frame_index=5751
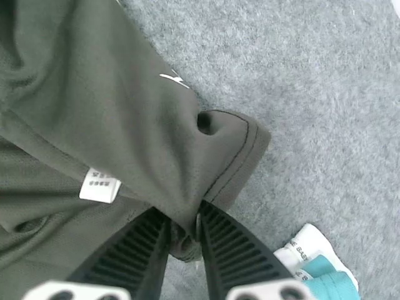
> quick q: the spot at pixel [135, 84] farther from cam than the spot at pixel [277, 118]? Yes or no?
No
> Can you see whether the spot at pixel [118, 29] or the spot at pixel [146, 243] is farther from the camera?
spot at pixel [118, 29]
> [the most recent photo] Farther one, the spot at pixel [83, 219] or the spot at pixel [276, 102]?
spot at pixel [276, 102]
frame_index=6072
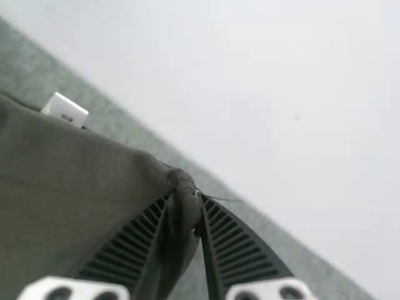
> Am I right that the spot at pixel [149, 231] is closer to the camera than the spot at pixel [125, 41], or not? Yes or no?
Yes
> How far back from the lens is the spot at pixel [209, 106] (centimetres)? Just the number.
33.8
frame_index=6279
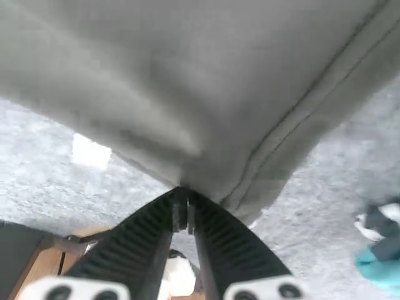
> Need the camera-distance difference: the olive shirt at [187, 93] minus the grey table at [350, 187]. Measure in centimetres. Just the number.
-2.8
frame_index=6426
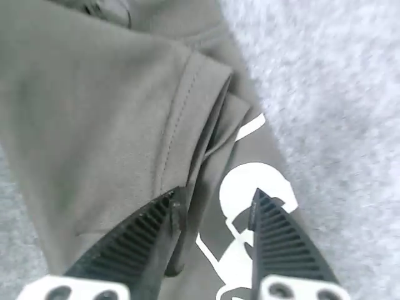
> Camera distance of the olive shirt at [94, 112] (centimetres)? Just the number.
13.4
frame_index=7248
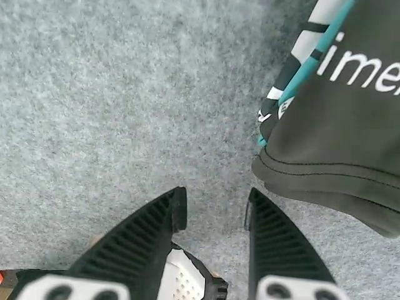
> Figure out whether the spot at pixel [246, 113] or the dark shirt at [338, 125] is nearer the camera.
dark shirt at [338, 125]
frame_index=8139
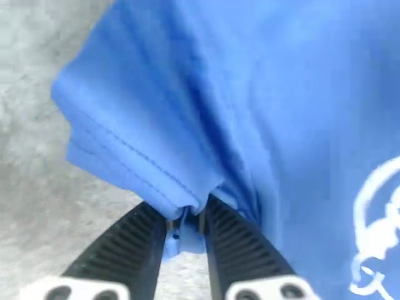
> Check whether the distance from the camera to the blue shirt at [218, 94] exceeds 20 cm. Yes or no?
No
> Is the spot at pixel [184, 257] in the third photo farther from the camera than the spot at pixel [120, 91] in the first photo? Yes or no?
Yes
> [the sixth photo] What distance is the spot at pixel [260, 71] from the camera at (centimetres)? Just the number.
12.6
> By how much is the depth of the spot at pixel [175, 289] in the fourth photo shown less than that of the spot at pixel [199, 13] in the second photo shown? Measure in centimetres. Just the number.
14.0
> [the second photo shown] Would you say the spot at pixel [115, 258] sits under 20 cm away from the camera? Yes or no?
Yes
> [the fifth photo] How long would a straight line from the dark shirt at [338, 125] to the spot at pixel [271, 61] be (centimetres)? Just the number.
6.1
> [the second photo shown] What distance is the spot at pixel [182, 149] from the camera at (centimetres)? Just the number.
34.3
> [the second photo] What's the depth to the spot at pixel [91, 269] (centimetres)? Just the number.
7.9
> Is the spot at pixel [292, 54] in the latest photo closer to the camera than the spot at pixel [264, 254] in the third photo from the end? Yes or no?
No
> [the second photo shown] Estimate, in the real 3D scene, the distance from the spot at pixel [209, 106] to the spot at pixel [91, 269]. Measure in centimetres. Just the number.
27.6
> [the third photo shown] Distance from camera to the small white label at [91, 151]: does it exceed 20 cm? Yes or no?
No
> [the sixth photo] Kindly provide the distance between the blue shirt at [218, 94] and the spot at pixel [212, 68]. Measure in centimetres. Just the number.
1.2
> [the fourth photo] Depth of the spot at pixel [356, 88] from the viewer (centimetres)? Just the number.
15.7
